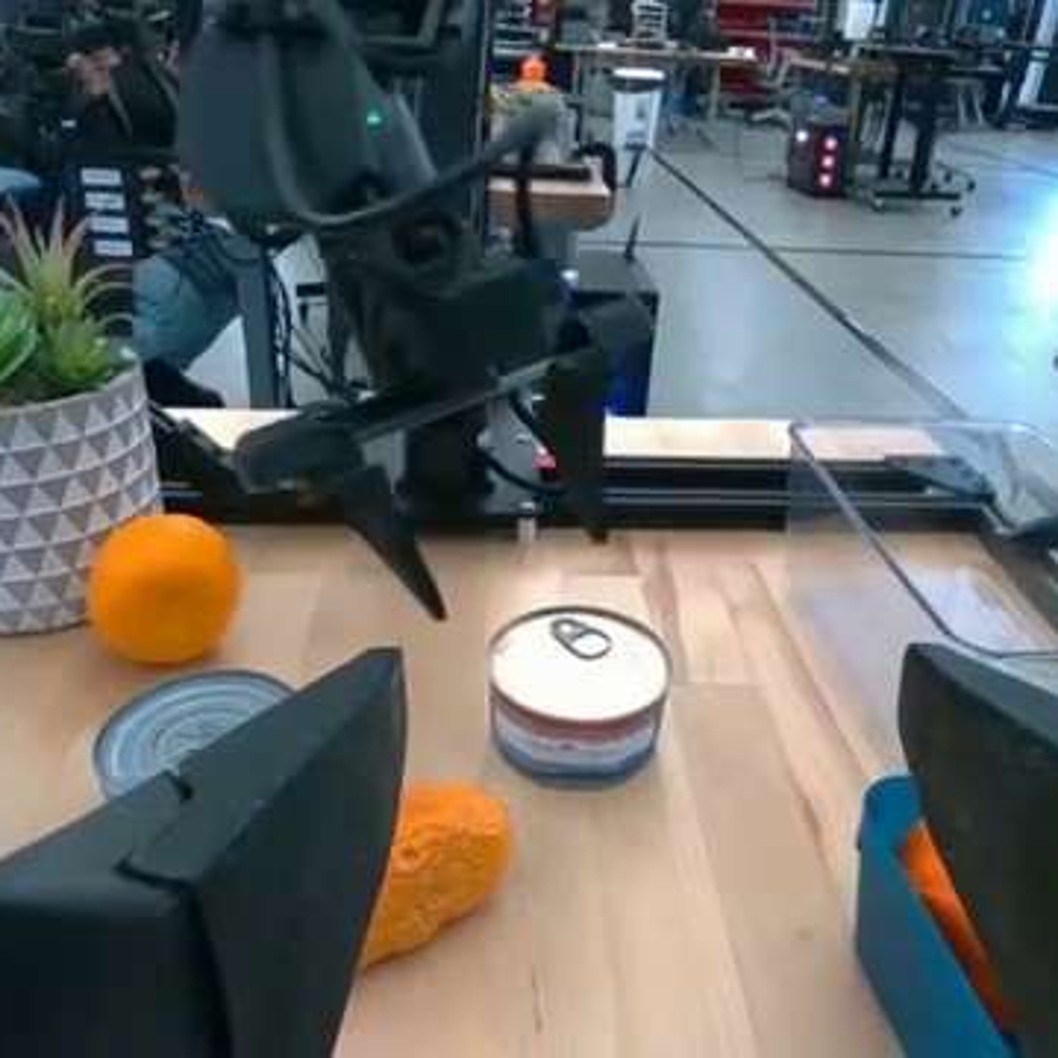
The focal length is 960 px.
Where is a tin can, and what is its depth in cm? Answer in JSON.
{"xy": [204, 703], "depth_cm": 41.9}
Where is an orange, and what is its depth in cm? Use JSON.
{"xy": [163, 577], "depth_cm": 46.1}
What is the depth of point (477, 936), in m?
0.36
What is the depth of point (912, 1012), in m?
0.31
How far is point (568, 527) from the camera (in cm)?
64.2
